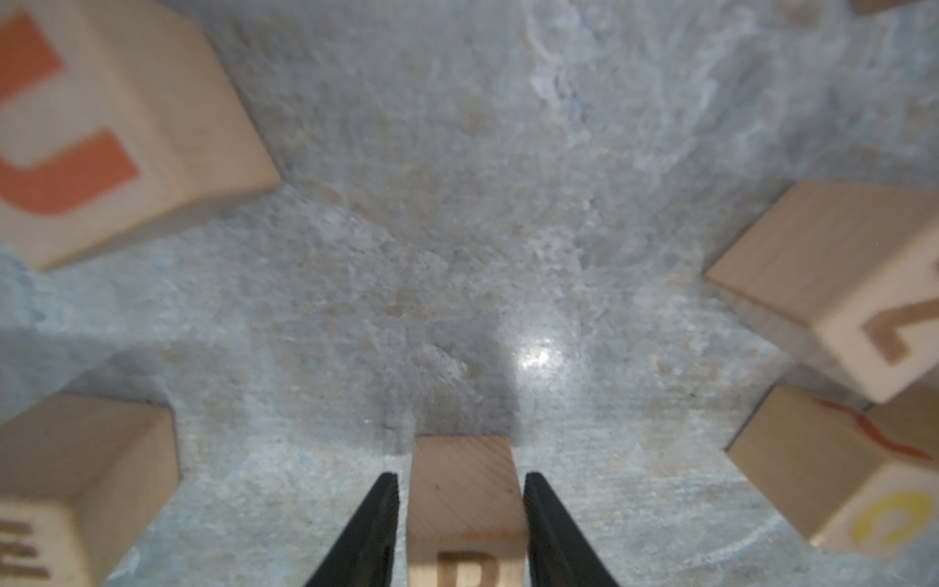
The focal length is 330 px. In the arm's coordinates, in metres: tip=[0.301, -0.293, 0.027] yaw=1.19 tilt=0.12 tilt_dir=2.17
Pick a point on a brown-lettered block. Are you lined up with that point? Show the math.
Brown-lettered block: pixel (467, 522)
Where the gripper would land: (463, 484)
Gap right in the image ≈ 0.000 m
Gap up in the image ≈ 0.008 m (as if seen from straight overhead; perspective puts the point's pixel below the landing spot)
Image right, in the arm's axes = (cos(yaw), sin(yaw)) = (cos(1.19), sin(1.19)) = (0.372, 0.928)
Image up, in the arm's axes = (-sin(yaw), cos(yaw)) = (-0.928, 0.372)
Move = gap right · image right + gap up · image up = 0.000 · (0.372, 0.928) + 0.008 · (-0.928, 0.372) = (-0.007, 0.003) m
Goal = tip + move = (0.301, -0.293) + (-0.007, 0.003) = (0.294, -0.290) m
Distance to move = √((-0.007)² + 0.003²) = 0.008 m
Lined up (within 0.02 m)? 0.008 < 0.02, so yes
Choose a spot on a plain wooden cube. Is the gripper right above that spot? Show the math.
Plain wooden cube: pixel (829, 276)
Where the gripper would land: (463, 484)
Gap right in the image ≈ 0.071 m
Gap up in the image ≈ 0.062 m
Image right, in the arm's axes = (cos(yaw), sin(yaw)) = (cos(1.19), sin(1.19)) = (0.372, 0.928)
Image up, in the arm's axes = (-sin(yaw), cos(yaw)) = (-0.928, 0.372)
Move = gap right · image right + gap up · image up = 0.071 · (0.372, 0.928) + 0.062 · (-0.928, 0.372) = (-0.031, 0.089) m
Goal = tip + move = (0.301, -0.293) + (-0.031, 0.089) = (0.270, -0.204) m
Distance to move = √((-0.031)² + 0.089²) = 0.094 m
Lined up (within 0.02 m)? 0.094 ≥ 0.02, so no
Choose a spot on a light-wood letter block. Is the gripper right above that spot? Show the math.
Light-wood letter block: pixel (833, 443)
Where the gripper would land: (463, 484)
Gap right in the image ≈ 0.098 m
Gap up in the image ≈ 0.017 m
Image right, in the arm's axes = (cos(yaw), sin(yaw)) = (cos(1.19), sin(1.19)) = (0.372, 0.928)
Image up, in the arm's axes = (-sin(yaw), cos(yaw)) = (-0.928, 0.372)
Move = gap right · image right + gap up · image up = 0.098 · (0.372, 0.928) + 0.017 · (-0.928, 0.372) = (0.021, 0.097) m
Goal = tip + move = (0.301, -0.293) + (0.021, 0.097) = (0.322, -0.196) m
Distance to move = √(0.021² + 0.097²) = 0.099 m
Lined up (within 0.02 m)? 0.099 ≥ 0.02, so no
